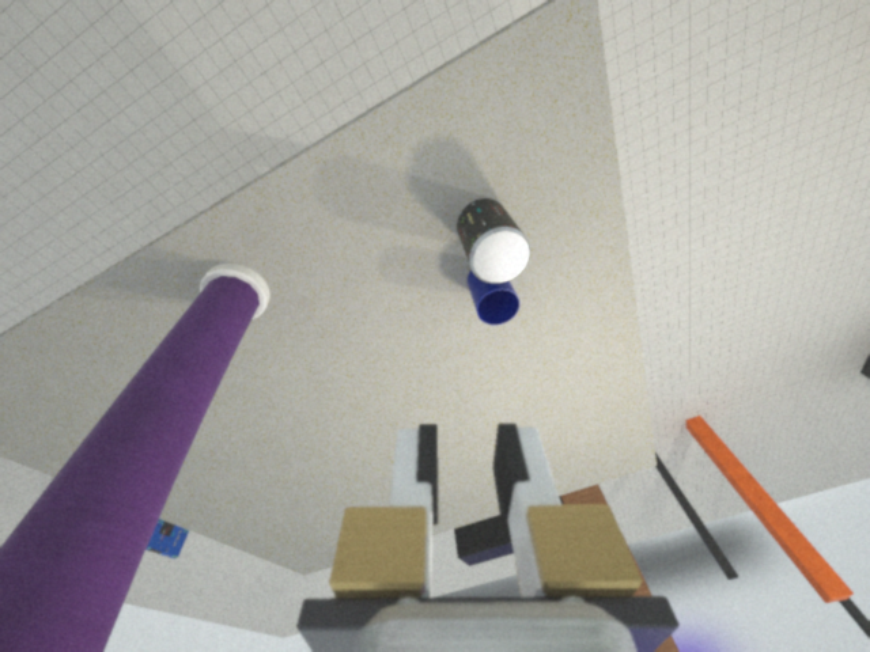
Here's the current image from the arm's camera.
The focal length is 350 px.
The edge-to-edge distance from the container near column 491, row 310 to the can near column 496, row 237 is 0.026 metres.
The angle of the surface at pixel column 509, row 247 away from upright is 90°.
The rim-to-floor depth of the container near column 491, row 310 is 0.075 metres.
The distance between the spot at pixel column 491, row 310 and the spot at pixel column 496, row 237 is 0.165 metres.
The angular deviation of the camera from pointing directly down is 38°.
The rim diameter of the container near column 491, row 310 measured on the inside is 0.061 metres.
